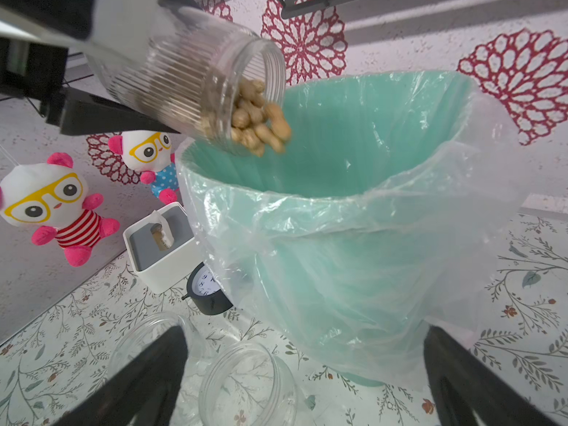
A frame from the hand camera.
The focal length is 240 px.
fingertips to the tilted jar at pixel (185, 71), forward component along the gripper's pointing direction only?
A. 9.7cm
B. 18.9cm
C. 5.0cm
A
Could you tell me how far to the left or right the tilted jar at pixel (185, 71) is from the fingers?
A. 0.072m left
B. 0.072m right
A
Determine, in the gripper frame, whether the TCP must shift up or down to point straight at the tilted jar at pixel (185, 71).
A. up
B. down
A
